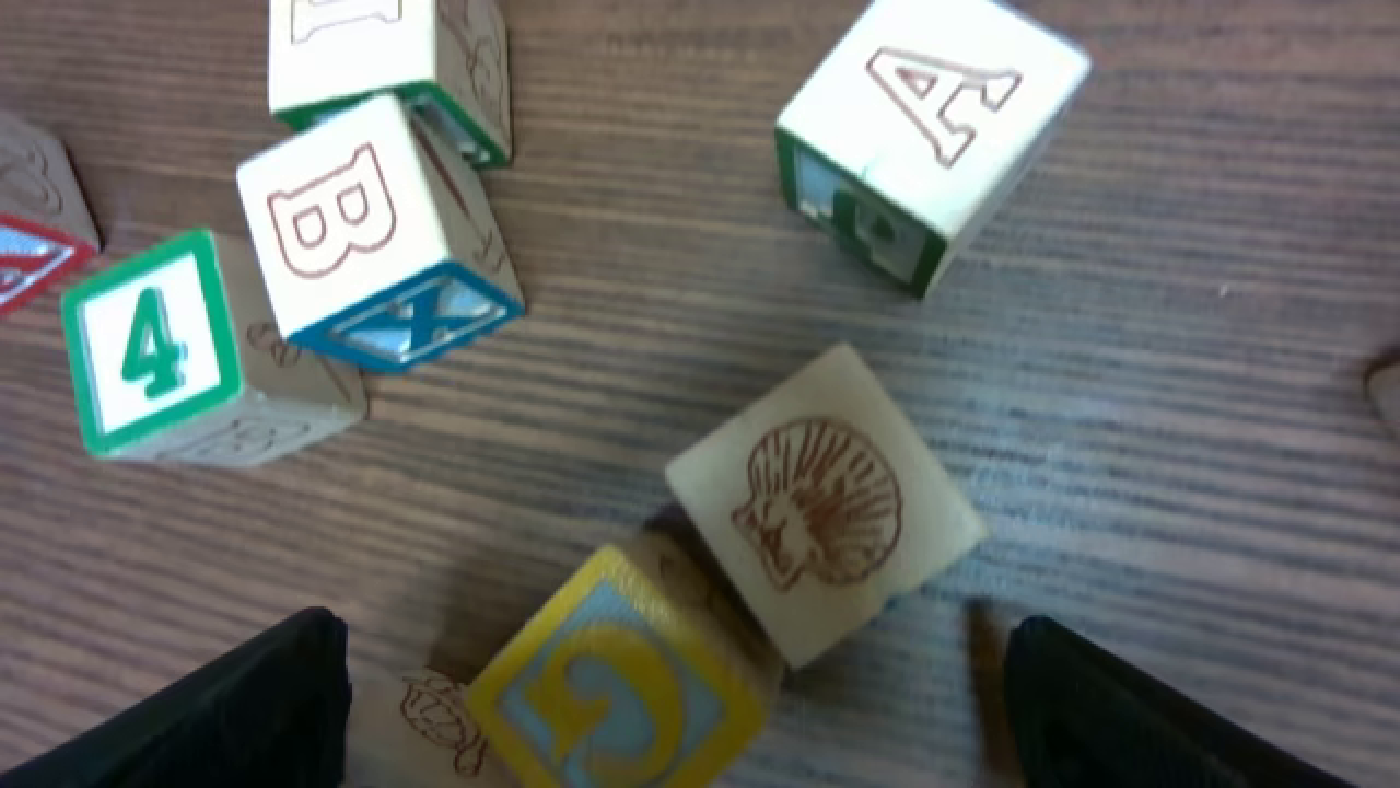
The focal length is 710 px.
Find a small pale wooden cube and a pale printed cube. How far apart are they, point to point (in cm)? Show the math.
Small pale wooden cube: at (823, 502), depth ≈ 8.8 cm
Pale printed cube: at (353, 47), depth ≈ 11.1 cm
Gap across the image ≈ 9.7 cm
Depth gap = 11.1 - 8.8 = 2.3 cm
Straight-line distance = sqrt(gap across the image^2 + depth gap^2) = sqrt(9.7^2 + 2.3^2) = 10.0 cm
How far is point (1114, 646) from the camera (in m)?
0.107
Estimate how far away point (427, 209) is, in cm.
10.4
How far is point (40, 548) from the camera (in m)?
0.144
